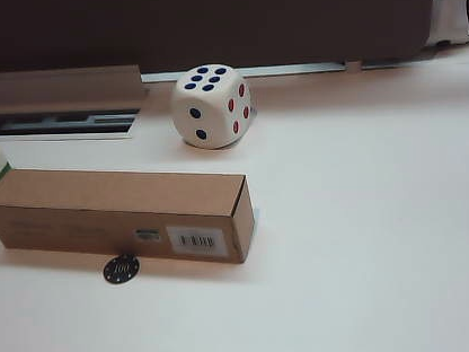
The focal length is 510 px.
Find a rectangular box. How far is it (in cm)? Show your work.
Pixel: (149, 214)
Edge pixels: (115, 253), (119, 172)
Apparent size = √((119 − 115)² + (253 − 172)²) = 81 px
Physical size ≈ 8.7 cm
Depth = focal length × physical size ÷ apparent size = 510 × 8.7 ÷ 81 = 54.8 cm
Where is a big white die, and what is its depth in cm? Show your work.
Pixel: (212, 96)
Edge pixels: (211, 64), (211, 148)
Apparent size = 148 − 64 = 84 px
Physical size ≈ 10.9 cm
Depth = focal length × physical size ÷ apparent size = 510 × 10.9 ÷ 84 = 66.2 cm
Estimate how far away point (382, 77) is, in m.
0.747
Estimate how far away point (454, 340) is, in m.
0.429
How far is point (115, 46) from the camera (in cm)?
79.1
